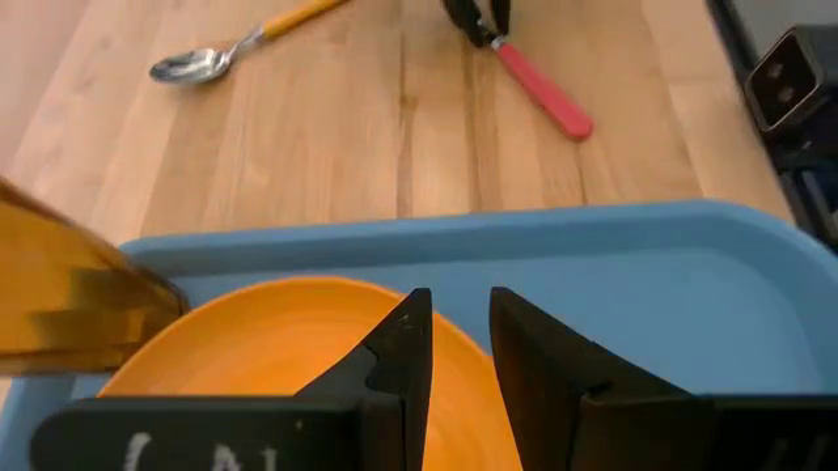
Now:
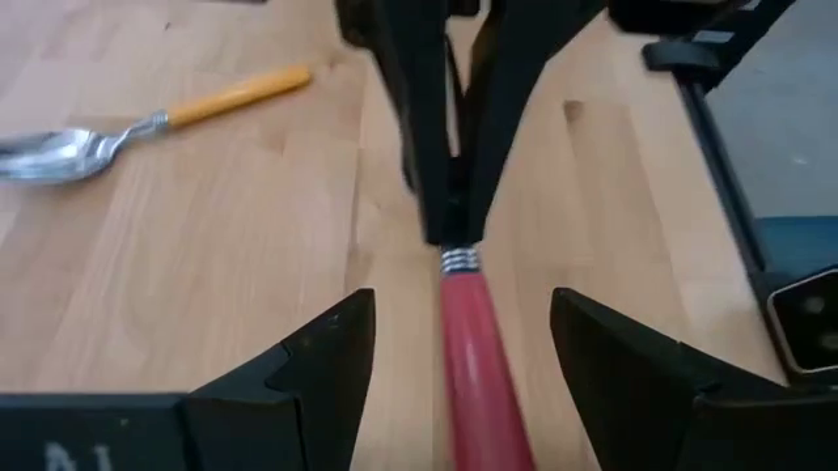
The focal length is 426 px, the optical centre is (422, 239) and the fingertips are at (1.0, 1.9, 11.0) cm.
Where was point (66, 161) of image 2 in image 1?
[203, 67]
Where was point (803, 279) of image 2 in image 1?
[767, 53]
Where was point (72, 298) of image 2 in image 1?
[220, 151]
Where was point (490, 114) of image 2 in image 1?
out of view
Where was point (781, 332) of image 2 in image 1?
[756, 107]
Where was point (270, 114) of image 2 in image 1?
[334, 18]
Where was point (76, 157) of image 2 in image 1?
[209, 65]
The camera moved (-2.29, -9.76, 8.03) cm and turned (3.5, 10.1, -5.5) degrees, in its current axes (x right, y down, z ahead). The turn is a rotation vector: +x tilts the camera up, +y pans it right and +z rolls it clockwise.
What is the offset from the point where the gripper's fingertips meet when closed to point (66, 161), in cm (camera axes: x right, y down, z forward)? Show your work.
Same point in image 1: (203, 67)
Lens distortion: small
Corrected for the turn = (203, 67) rotated by (-3.5, -10.1, 5.5) degrees = (124, 54)
Disparity in y = 54 − 161 = -107 px
Pixels from centre = 54 − 239 = -185 px
Depth = (focal length × move down − pixels from centre × move ahead) ÷ disparity = (426 × (-9.76) − (-185) × 8.03) ÷ (-107) = (-4157.76 − (-1485.55)) ÷ (-107) = -2672.21 ÷ (-107) = 25.0 cm
Right of the camera ≈ -21.3 cm
Down from the camera ≈ -4.7 cm
From the fingertips = (right, down, depth) − fingertips = (-21.3, -4.7, 25.0) − (1.0, 1.9, 11.0) = (-22.3, -6.6, 14.0) cm
Would closing now pinch that exact spot? no
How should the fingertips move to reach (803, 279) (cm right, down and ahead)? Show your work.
Same point in image 1: (767, 53)
Lens distortion: small
Corrected for the turn = (767, 53) rotated by (-3.5, -10.1, 5.5) degrees = (664, 128)
Disparity in y = 128 − 279 = -151 px
Pixels from centre = 128 − 239 = -111 px
Depth = (focal length × move down − pixels from centre × move ahead) ÷ disparity = (426 × (-9.76) − (-111) × 8.03) ÷ (-151) = (-4157.76 − (-891.33)) ÷ (-151) = -3266.43 ÷ (-151) = 21.6 cm
Right of the camera ≈ 19.6 cm
Down from the camera ≈ 2.0 cm
From the fingertips = (right, down, depth) − fingertips = (19.6, 2.0, 21.6) − (1.0, 1.9, 11.0) = (18.6, 0.1, 10.6) cm
Would closing now pinch that exact spot? no
